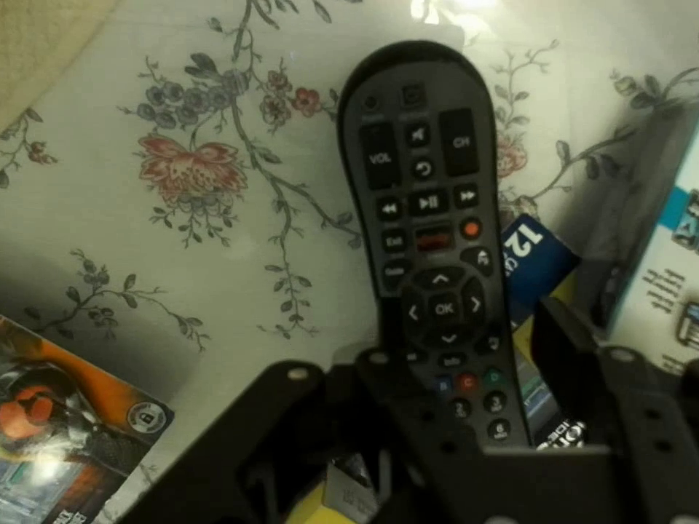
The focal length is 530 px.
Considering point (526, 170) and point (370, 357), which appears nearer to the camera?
point (370, 357)

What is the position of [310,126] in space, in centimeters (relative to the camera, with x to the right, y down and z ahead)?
(-1.4, -5.0, 19.8)

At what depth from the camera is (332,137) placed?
0.654ft

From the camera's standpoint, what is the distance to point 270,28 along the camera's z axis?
187 millimetres

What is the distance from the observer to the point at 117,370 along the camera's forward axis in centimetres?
23.4

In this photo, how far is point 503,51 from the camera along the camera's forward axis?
0.189 meters

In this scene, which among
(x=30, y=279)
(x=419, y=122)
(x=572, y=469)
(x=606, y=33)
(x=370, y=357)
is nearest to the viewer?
(x=572, y=469)

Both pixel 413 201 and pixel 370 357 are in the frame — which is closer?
pixel 370 357

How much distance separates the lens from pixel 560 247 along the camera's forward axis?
0.206 metres

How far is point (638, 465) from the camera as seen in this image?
8.0 cm

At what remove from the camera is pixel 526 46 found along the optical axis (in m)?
0.188

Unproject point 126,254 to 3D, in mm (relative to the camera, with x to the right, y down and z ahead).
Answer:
(-88, -3, 216)

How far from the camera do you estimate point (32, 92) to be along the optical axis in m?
0.194

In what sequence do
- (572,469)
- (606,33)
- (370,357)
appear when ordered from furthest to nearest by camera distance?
(606,33) > (370,357) > (572,469)

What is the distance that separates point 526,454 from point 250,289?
0.148m

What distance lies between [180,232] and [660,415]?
0.175 metres

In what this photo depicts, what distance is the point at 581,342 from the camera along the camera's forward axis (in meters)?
0.133

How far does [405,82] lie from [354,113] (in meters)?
0.017

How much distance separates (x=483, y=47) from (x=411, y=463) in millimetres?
154

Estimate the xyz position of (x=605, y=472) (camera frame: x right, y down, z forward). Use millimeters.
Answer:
(44, 36, 89)

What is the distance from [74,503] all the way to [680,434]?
0.230 m

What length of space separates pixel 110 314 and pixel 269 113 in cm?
10.6
